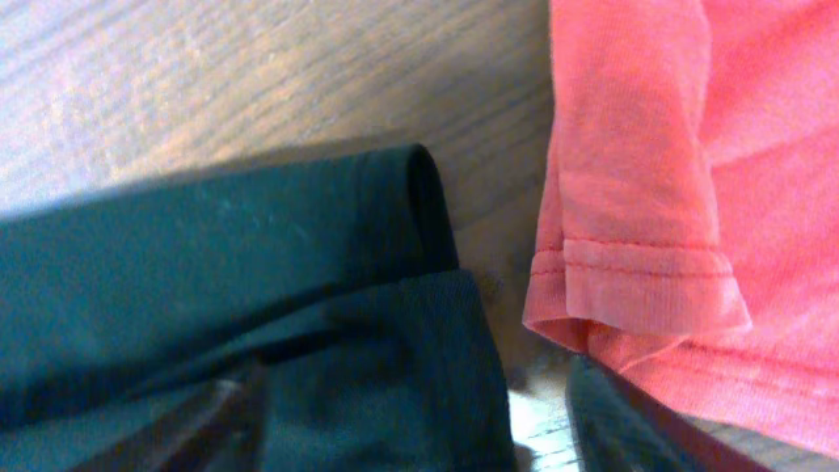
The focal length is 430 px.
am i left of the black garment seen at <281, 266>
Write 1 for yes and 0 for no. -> 0
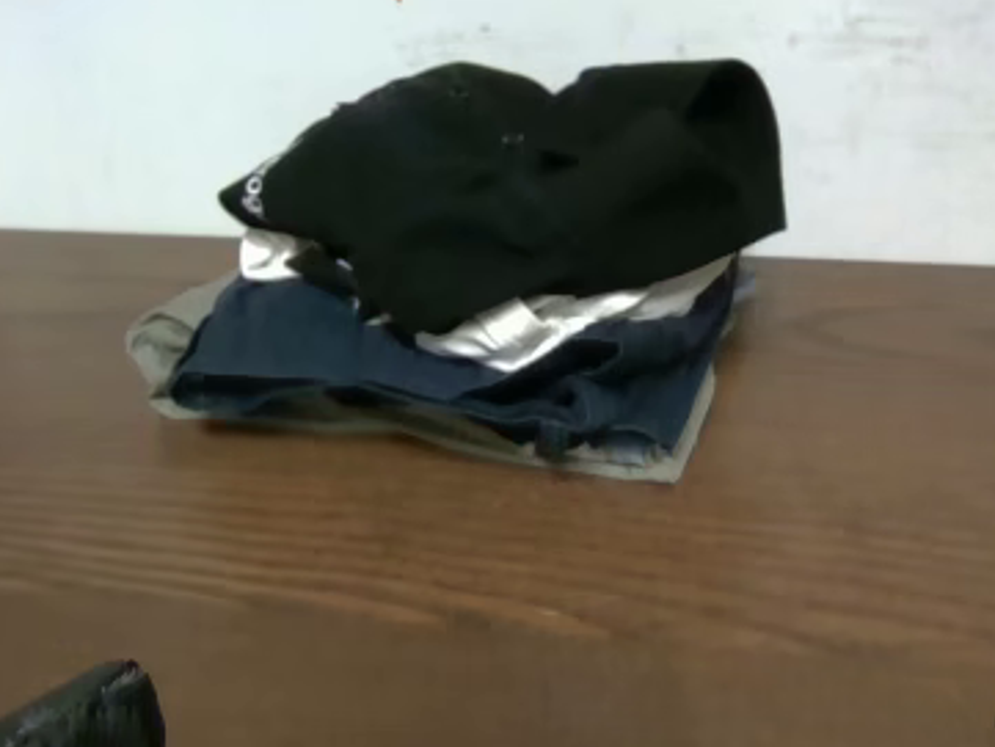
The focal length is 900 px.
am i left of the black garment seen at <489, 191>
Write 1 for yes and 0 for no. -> 0
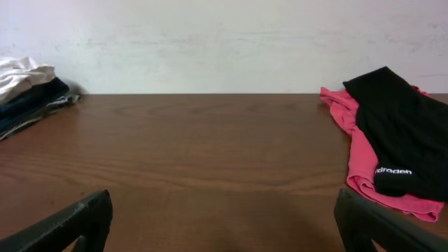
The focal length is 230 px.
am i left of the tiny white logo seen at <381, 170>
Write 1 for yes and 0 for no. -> 1
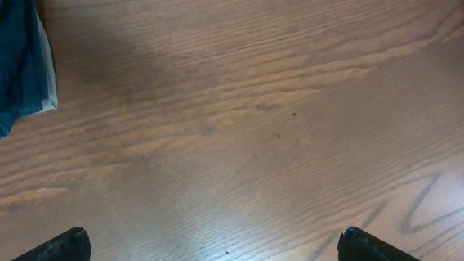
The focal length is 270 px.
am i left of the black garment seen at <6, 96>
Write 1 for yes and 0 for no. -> 0
